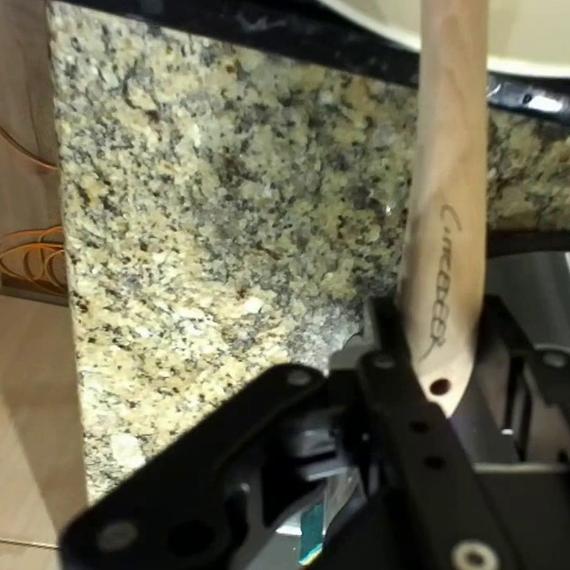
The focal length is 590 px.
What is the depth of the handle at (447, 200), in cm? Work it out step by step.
Actual span ~ 2.0 cm
Edge pixels: (410, 197), (484, 203)
Span in the image = sqrt((484 - 410)**2 + (203 - 197)**2) = 74 px
Depth = focal length * actual span / span in the image = 590 * 2.0 / 74 = 15.9 cm
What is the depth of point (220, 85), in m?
0.317
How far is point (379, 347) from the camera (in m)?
0.140
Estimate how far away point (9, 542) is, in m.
1.115
